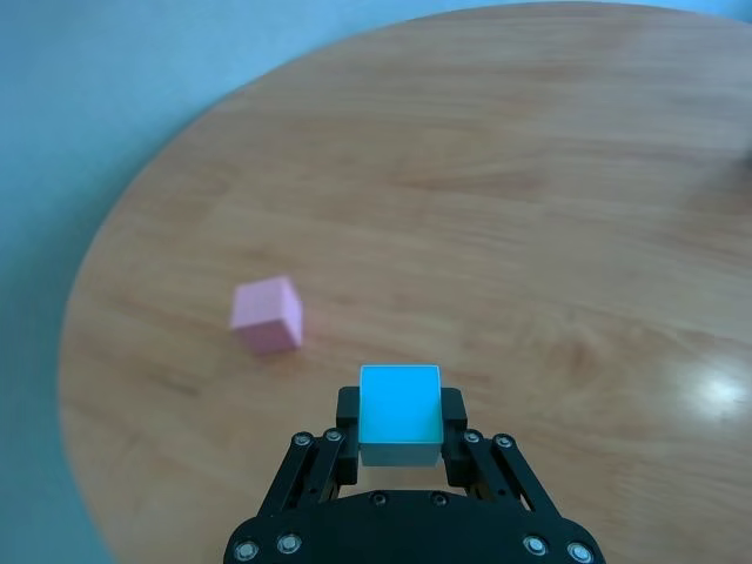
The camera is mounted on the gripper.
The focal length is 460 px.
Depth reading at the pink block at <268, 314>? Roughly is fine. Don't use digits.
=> ten inches
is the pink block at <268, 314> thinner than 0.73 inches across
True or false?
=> false
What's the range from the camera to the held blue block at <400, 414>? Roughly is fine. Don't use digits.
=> six inches
